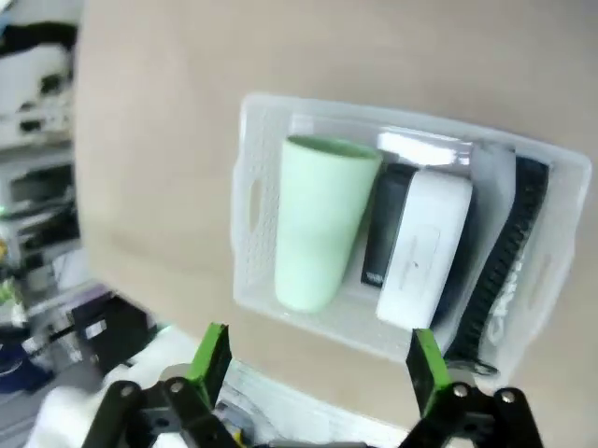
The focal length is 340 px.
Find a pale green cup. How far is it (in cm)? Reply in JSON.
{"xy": [327, 173], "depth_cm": 26.1}
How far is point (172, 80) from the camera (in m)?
0.418
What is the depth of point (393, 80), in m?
0.279
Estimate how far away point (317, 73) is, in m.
0.314
